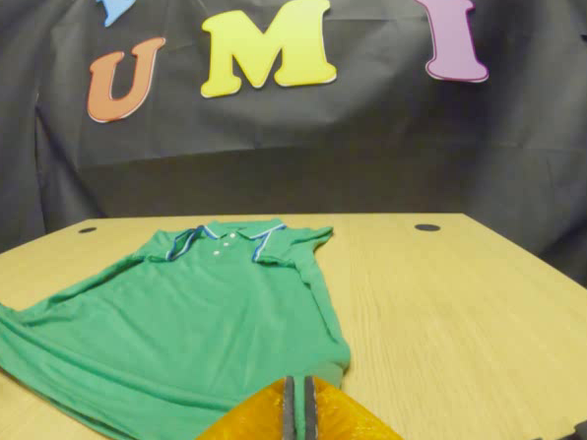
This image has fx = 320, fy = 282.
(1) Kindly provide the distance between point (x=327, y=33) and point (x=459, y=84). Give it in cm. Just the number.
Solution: 34.6
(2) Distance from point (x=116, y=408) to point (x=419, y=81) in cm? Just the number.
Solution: 82.3
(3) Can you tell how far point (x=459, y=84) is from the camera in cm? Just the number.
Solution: 60.7
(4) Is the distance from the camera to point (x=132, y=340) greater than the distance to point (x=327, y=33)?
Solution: nope
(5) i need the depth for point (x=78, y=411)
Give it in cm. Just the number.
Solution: 16.3
